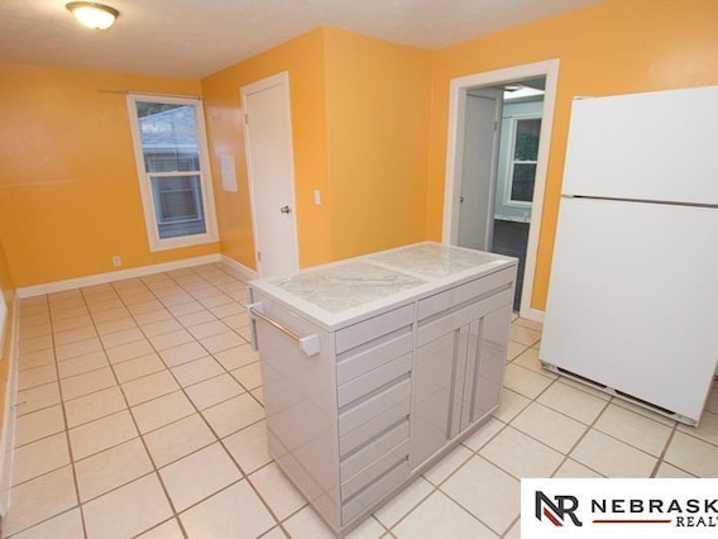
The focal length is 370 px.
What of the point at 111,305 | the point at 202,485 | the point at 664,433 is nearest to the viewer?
the point at 202,485

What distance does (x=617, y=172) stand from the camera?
6.93 ft

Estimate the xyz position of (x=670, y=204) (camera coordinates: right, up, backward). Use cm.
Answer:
(160, 34, -197)

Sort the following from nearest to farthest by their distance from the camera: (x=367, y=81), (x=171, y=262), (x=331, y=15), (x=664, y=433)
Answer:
1. (x=664, y=433)
2. (x=331, y=15)
3. (x=367, y=81)
4. (x=171, y=262)

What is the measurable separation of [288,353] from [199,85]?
15.3ft

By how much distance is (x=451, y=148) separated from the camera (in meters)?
3.71

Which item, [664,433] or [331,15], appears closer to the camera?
[664,433]

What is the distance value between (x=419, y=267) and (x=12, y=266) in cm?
459

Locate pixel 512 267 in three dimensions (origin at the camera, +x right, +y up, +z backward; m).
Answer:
(0.80, 0.01, -1.98)

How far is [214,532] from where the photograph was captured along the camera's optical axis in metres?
1.54

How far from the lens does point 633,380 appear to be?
88.5 inches

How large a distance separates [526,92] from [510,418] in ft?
20.2

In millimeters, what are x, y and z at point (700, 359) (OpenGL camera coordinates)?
(1781, -472, -2001)

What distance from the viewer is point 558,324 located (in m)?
2.51

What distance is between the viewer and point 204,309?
12.5 feet

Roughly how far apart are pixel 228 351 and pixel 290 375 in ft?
5.44

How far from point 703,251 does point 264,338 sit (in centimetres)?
219

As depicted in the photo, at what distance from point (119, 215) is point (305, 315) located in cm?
432

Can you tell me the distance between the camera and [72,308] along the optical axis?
385 cm

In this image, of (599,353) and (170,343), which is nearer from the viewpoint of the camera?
(599,353)

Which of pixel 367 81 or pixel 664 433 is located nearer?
pixel 664 433

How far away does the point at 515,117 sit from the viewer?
757cm

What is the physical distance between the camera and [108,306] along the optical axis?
12.7ft
